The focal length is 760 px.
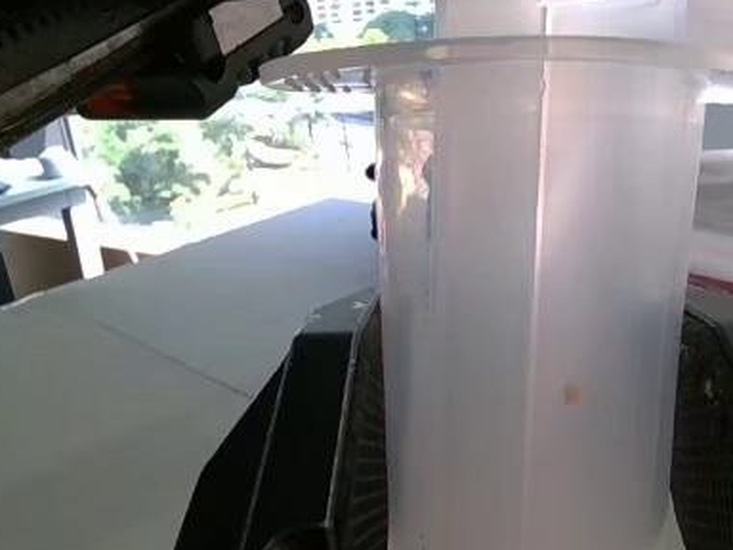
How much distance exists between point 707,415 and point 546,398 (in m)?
0.016

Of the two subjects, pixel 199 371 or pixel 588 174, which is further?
pixel 199 371

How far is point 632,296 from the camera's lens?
0.248ft

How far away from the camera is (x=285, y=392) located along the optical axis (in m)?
0.074

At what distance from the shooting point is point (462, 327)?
0.258 ft

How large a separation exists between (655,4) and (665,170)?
1.8 cm

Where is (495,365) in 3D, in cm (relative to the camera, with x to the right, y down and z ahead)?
(1.3, 0.9, 7.8)

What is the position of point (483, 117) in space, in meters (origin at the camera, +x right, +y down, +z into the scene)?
(0.012, -0.015, 0.074)

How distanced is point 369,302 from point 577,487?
3.2 centimetres

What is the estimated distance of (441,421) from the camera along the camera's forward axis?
82 millimetres

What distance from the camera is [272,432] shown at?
0.069 meters

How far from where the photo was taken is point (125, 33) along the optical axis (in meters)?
0.112

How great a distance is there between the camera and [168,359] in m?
0.495

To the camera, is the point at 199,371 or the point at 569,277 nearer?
the point at 569,277

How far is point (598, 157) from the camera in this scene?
0.073 m
